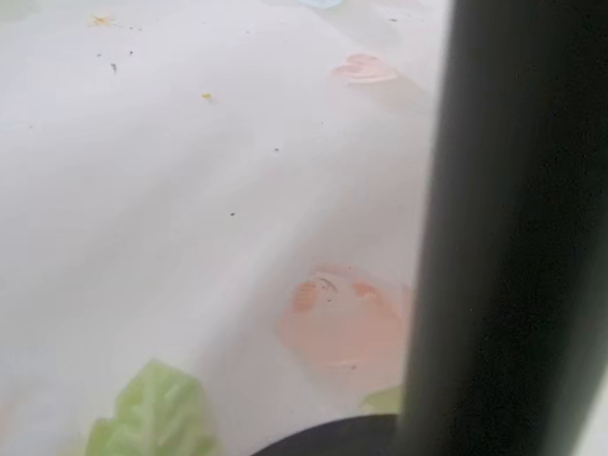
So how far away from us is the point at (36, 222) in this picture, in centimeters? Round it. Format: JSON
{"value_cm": 23}
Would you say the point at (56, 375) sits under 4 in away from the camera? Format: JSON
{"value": false}
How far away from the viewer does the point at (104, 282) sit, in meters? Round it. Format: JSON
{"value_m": 0.20}
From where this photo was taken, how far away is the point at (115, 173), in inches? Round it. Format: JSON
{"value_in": 10}
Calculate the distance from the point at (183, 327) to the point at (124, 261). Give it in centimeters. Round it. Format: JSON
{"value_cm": 4}
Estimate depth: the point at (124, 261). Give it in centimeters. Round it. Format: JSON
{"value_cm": 21}
